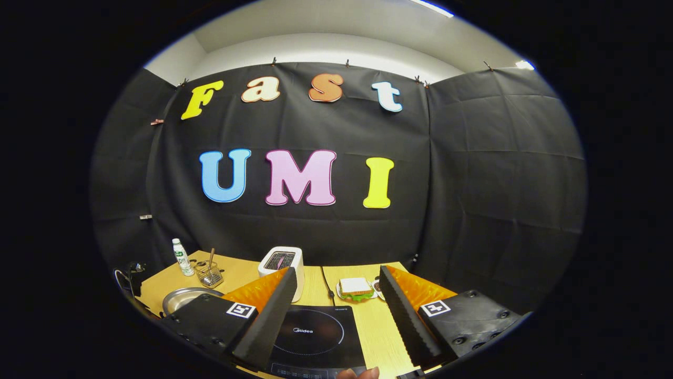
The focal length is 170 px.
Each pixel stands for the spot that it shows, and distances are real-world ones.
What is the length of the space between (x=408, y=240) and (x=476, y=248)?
46.4cm

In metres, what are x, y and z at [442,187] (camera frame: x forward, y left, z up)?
(0.920, -0.659, 0.042)

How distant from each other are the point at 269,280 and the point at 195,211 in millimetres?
1031

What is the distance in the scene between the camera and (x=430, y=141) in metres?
1.001

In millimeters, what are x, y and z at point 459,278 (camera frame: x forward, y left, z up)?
(679, -722, -564)

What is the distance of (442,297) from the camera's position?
7.1 centimetres

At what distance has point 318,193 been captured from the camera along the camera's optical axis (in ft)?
2.933

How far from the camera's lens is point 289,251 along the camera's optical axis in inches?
23.87

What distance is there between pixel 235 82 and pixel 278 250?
118.9 centimetres

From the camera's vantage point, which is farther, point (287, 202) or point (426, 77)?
point (426, 77)

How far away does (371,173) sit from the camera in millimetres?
933

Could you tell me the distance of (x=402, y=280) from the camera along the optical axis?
108mm

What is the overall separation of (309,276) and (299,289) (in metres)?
0.160

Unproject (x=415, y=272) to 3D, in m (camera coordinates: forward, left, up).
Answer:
(1.000, -0.562, -0.642)

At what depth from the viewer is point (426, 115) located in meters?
0.995

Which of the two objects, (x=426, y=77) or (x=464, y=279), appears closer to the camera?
(x=464, y=279)

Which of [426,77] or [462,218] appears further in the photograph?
[426,77]

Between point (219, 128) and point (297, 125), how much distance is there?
49.0 cm

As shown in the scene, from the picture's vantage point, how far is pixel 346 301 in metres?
0.476

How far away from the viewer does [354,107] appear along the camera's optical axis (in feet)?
2.959

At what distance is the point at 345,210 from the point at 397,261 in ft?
1.752
